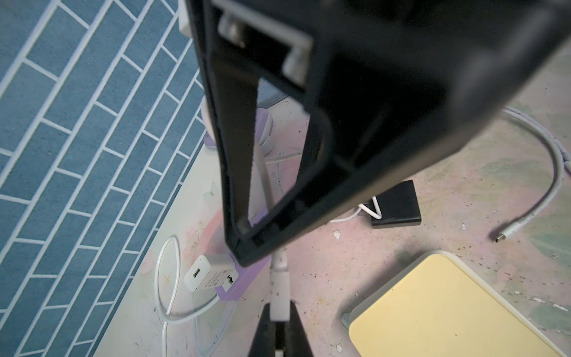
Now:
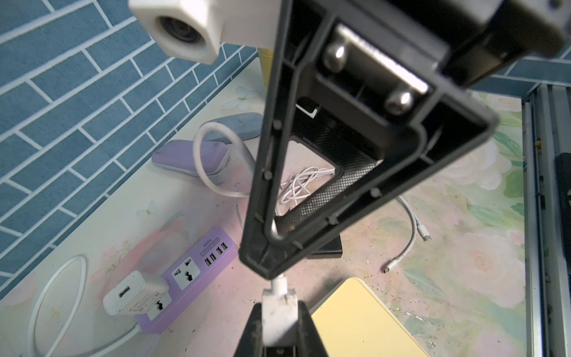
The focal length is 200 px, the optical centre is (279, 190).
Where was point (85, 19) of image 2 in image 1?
[114, 22]
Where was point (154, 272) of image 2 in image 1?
[222, 250]
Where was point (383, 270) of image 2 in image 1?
[493, 239]
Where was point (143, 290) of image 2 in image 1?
[210, 271]
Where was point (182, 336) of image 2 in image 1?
[254, 304]
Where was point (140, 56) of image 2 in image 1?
[169, 40]
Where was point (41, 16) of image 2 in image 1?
[82, 36]
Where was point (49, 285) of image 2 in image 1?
[159, 259]
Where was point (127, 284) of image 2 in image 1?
[197, 266]
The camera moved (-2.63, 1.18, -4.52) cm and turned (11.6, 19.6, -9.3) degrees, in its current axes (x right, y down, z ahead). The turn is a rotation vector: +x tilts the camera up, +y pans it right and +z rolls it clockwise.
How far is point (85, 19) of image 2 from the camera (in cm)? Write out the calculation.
In image 1: (114, 22)
Lens distortion: small, but non-square pixels can throw off triangulation
Depth ~ 32.3 cm
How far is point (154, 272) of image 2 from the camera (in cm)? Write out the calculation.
In image 1: (222, 250)
Lens distortion: small, but non-square pixels can throw off triangulation
Depth ~ 33.2 cm
